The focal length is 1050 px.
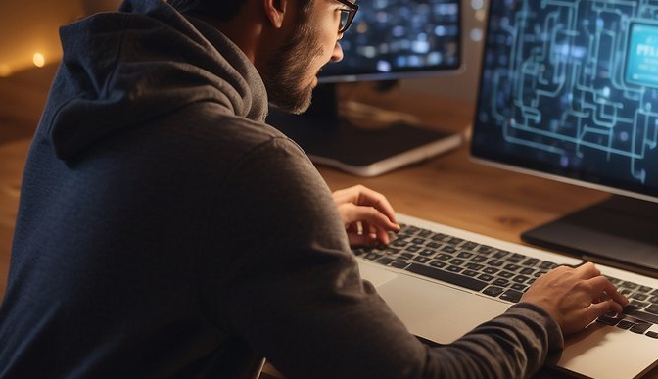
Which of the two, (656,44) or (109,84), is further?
(656,44)

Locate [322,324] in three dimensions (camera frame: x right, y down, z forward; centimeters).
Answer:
(0, 12, 93)

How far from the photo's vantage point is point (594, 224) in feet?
4.85

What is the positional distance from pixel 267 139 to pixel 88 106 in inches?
6.7

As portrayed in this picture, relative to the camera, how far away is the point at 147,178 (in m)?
0.97

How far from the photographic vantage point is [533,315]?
1.09 meters

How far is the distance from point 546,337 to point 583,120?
502 millimetres

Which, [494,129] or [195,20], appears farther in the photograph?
[494,129]

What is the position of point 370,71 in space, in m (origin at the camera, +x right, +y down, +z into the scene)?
(0.07, -0.20, 1.80)

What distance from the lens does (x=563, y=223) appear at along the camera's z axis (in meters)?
1.49

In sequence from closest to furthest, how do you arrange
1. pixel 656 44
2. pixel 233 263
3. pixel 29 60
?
pixel 233 263
pixel 656 44
pixel 29 60

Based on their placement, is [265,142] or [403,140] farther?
[403,140]

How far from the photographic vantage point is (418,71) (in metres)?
1.81

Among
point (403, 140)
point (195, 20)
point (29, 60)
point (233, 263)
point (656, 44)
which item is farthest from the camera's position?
point (29, 60)

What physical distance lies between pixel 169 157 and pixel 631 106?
0.74 m

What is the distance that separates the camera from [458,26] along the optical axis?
1.81 m

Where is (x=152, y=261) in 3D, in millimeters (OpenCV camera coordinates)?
(-158, 65, 975)

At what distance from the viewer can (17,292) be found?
111 cm

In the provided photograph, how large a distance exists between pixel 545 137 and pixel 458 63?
0.34 metres

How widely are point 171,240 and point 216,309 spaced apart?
0.08 metres

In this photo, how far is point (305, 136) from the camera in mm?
1853

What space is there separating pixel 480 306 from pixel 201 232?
406mm

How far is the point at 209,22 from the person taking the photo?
1.15 m
